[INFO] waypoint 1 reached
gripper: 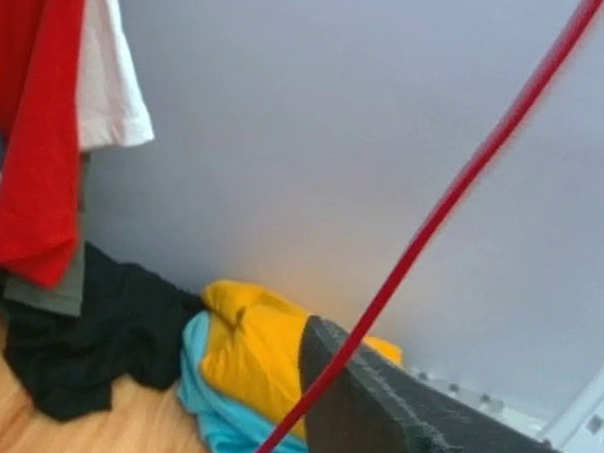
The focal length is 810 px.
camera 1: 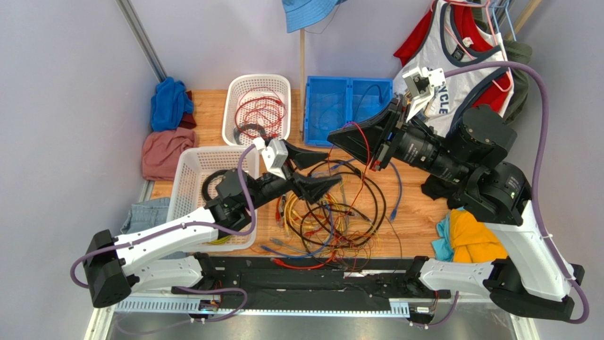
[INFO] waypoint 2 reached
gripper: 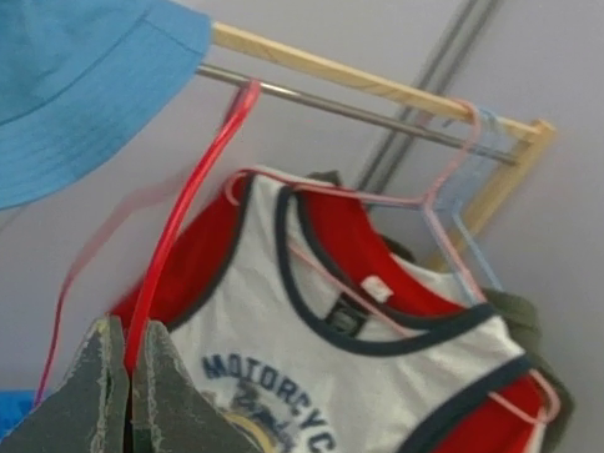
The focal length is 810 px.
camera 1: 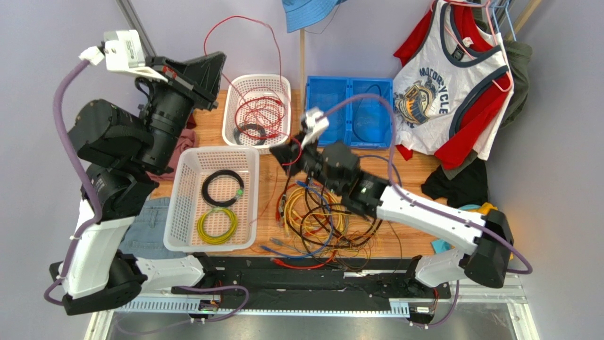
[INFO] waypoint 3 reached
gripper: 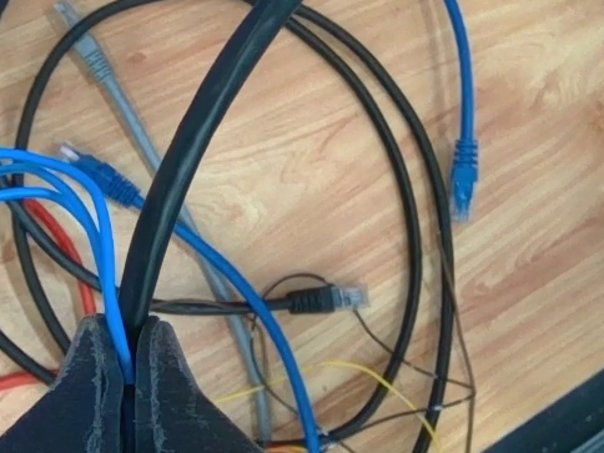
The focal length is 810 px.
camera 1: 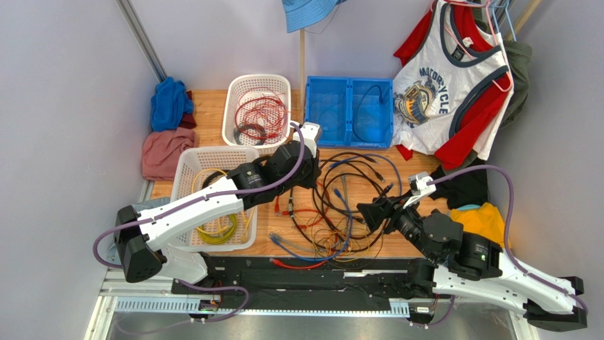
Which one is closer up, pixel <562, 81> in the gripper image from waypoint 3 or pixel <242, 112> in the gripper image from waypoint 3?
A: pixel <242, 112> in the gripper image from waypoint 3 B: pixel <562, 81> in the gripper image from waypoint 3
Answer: A
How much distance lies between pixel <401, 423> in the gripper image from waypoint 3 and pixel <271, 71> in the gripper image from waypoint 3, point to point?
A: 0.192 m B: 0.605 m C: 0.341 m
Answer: A
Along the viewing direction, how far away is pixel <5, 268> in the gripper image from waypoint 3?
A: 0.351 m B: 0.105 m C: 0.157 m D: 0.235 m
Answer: A
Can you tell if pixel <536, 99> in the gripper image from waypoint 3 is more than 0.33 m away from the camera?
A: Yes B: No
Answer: A
